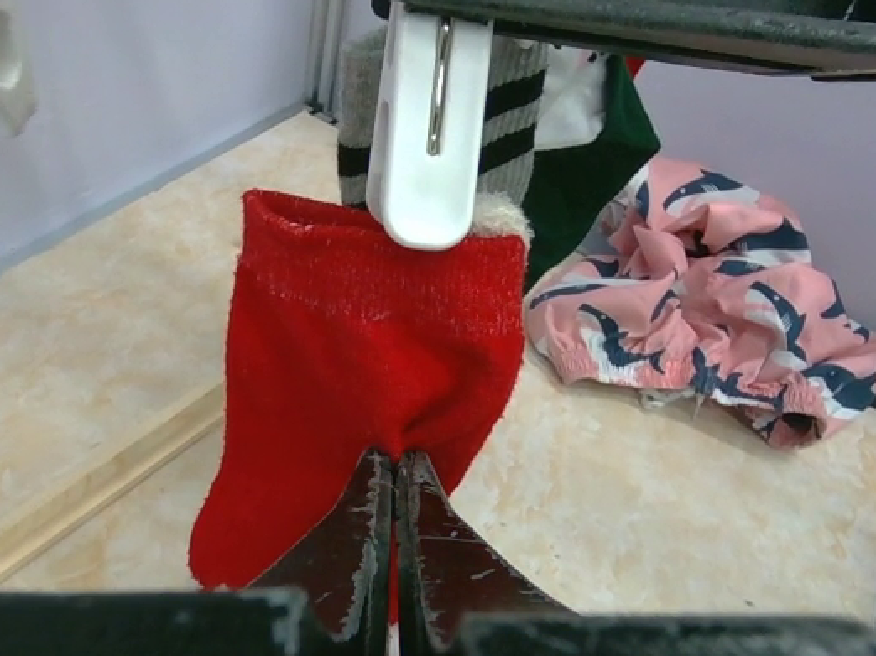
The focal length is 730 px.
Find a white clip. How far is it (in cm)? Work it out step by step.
Position in the image: (422, 183)
Endpoints: (413, 246), (444, 17)
Size in the image = √((444 - 413)² + (246 - 17)²) = 231 px
Actual size ≈ 3.4 cm
Distance = focal length · actual size / size in the image = 730 · 3.4 / 231 = 10.7 cm
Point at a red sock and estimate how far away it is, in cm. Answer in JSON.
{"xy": [376, 326], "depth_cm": 13.3}
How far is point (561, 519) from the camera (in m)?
0.530
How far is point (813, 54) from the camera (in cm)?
10.5
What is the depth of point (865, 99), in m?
0.609
